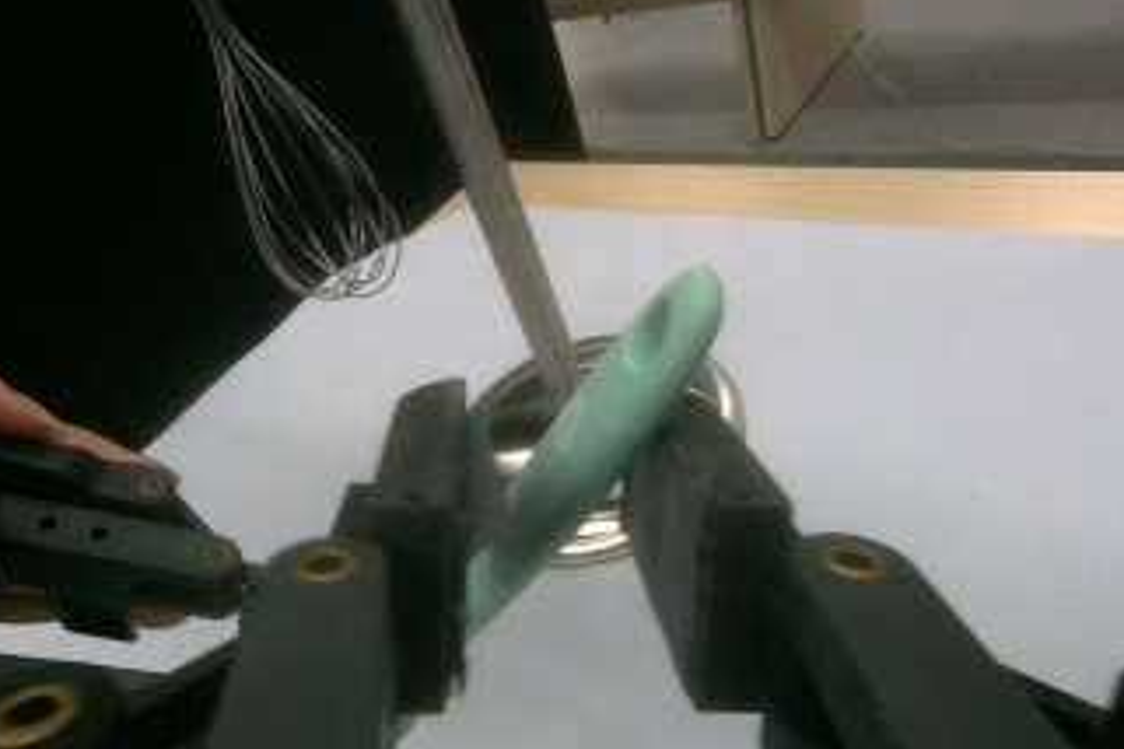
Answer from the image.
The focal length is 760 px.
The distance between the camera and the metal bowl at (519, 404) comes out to 38.6 centimeters.
